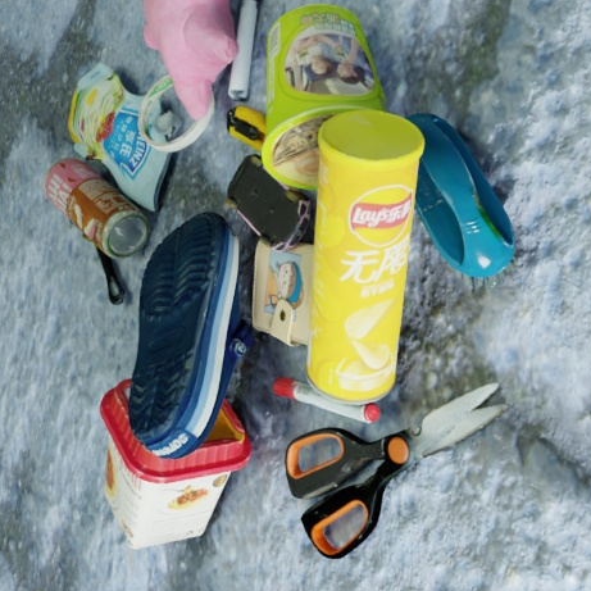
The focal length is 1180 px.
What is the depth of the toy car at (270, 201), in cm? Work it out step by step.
Opposite edges: (232, 177), (313, 242)
Real span across the line of sight ~ 9.0 cm
Span in pixels = sqrt((313 - 232)**2 + (242 - 177)**2) = 104 px
Depth = focal length * real span / span in pixels = 1180 * 9.0 / 104 = 102.1 cm
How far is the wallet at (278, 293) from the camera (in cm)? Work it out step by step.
Opposite edges: (299, 244), (295, 346)
Real span across the line of sight ~ 8.6 cm
Span in pixels = sqrt((299 - 295)**2 + (346 - 244)**2) = 102 px
Depth = focal length * real span / span in pixels = 1180 * 8.6 / 102 = 99.5 cm
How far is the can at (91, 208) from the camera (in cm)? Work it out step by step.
Opposite edges: (49, 169), (143, 249)
Real span across the line of sight ~ 13.1 cm
Span in pixels = sqrt((143 - 49)**2 + (249 - 169)**2) = 123 px
Depth = focal length * real span / span in pixels = 1180 * 13.1 / 123 = 125.7 cm
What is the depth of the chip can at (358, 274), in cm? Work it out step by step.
Opposite edges: (371, 109), (357, 403)
Real span across the line of sight ~ 21.0 cm
Span in pixels = sqrt((371 - 357)**2 + (403 - 109)**2) = 294 px
Depth = focal length * real span / span in pixels = 1180 * 21.0 / 294 = 84.3 cm
